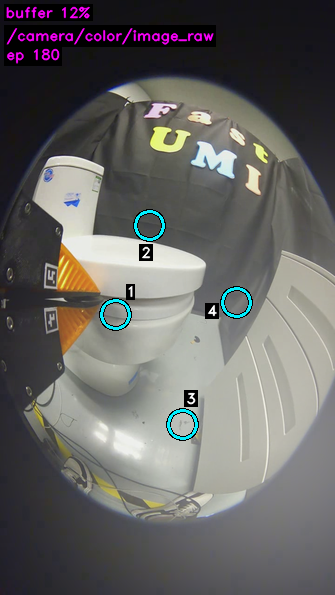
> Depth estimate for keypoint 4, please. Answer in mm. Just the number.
951
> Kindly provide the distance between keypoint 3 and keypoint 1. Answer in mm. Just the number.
460
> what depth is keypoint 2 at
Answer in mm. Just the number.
914
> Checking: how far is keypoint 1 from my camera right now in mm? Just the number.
148
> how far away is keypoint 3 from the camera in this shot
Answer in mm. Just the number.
371
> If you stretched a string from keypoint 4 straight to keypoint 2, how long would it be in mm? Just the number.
863
